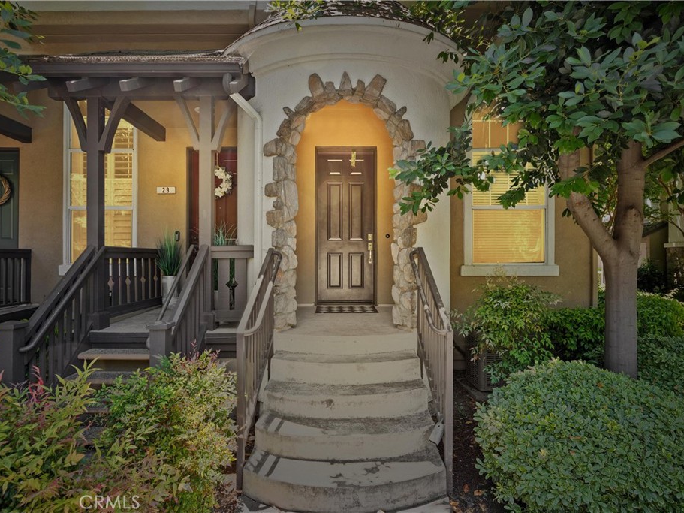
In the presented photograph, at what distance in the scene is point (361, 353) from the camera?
4005 mm

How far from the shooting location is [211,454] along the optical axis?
2.56m

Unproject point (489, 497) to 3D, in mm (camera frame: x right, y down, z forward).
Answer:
(1093, 1791, 2995)

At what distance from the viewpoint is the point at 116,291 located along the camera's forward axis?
4.69m

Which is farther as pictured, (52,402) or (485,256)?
(485,256)

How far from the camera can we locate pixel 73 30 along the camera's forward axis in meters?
5.76

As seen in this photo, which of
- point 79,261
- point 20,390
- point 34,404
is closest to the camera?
point 34,404

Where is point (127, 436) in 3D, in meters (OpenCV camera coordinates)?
(-1.21, 1.01, 2.26)

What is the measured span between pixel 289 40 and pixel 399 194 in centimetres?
195

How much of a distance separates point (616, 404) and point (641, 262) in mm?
10163

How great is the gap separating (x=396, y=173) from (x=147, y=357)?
2914 millimetres

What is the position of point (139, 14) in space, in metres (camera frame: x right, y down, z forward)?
(-2.87, -3.42, 5.69)

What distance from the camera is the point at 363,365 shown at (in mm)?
3751

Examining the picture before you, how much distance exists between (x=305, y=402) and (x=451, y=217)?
3.04 metres

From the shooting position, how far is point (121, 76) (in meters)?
4.24

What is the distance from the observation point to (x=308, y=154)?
567cm

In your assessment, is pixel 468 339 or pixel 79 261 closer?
pixel 79 261

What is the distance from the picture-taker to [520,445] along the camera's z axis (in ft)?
8.50

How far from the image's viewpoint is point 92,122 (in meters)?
4.33

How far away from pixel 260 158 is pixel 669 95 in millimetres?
3409

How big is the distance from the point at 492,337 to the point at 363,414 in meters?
1.58

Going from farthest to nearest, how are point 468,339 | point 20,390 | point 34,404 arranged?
1. point 468,339
2. point 20,390
3. point 34,404

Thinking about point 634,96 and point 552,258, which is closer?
point 634,96
